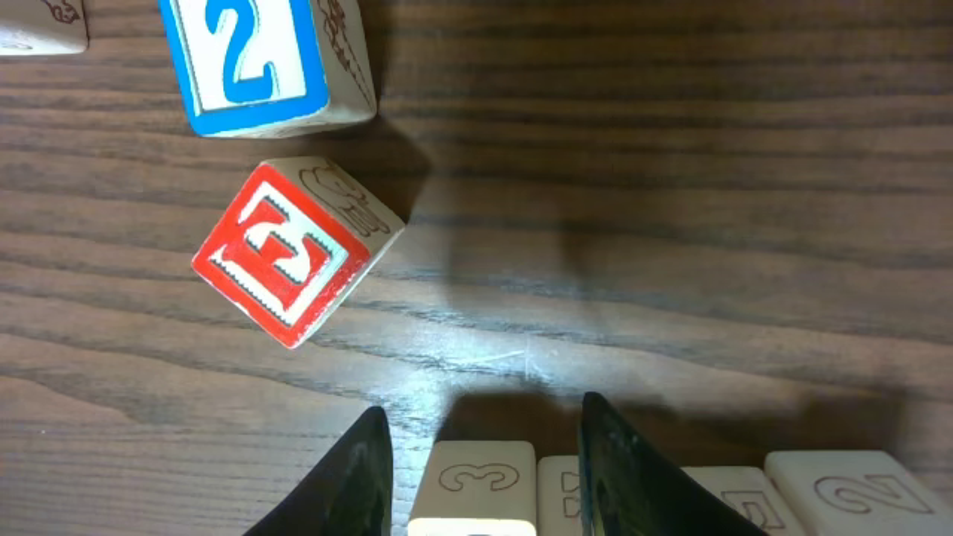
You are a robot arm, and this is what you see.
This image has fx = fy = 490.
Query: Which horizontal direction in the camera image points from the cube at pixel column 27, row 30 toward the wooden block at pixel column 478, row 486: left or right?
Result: Right.
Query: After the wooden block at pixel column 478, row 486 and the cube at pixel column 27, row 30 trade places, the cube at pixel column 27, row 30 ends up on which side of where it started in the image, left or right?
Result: Right.
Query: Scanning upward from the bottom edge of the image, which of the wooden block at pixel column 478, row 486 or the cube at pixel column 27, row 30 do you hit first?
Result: The wooden block.
